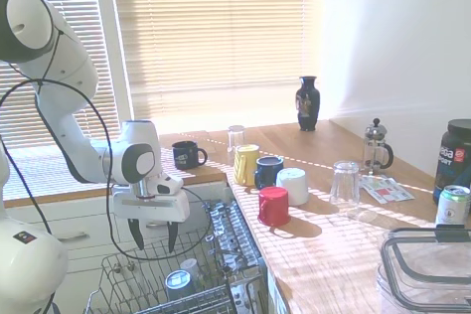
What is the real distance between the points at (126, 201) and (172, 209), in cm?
12.6
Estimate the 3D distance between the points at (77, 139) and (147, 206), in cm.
24.1
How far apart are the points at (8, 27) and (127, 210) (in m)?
0.588
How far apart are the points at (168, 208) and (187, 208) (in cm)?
4.7
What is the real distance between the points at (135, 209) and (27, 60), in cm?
52.9
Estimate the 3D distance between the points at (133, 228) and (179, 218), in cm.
14.4
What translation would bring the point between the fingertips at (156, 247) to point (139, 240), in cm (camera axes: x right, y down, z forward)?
-4.3, -2.0, -0.8
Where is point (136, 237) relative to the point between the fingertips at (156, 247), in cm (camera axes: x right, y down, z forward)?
-5.1, -2.8, -0.9
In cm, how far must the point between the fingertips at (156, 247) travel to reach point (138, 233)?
6.3
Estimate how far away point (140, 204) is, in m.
0.981
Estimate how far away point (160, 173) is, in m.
0.947
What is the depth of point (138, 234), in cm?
102.5
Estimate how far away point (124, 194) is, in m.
0.980
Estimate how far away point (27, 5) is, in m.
0.478
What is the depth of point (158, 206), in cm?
96.9
